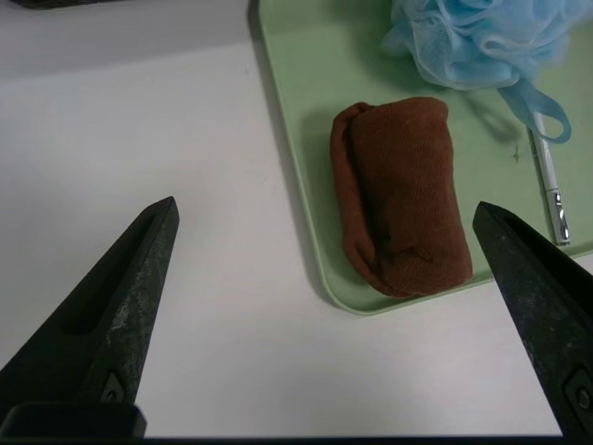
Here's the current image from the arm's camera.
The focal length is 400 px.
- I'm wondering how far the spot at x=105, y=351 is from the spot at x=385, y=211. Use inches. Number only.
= 8.3
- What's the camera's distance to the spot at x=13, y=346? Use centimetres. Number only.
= 25.5
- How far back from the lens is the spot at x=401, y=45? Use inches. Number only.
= 12.1
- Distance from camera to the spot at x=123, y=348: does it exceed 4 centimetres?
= Yes.
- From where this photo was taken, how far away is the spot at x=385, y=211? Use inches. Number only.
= 10.2
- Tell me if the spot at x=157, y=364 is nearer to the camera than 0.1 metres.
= No.
